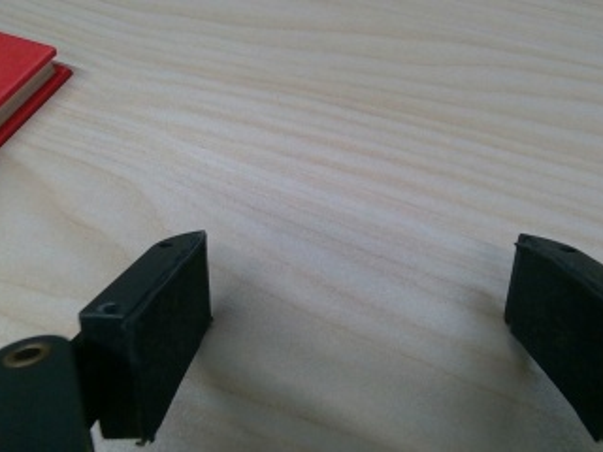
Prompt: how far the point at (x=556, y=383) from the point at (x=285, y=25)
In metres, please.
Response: 0.151 m

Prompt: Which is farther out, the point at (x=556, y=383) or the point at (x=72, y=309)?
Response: the point at (x=72, y=309)

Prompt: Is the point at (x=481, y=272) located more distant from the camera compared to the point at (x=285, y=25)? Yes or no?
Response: no

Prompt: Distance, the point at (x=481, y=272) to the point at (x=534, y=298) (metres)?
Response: 0.030 m

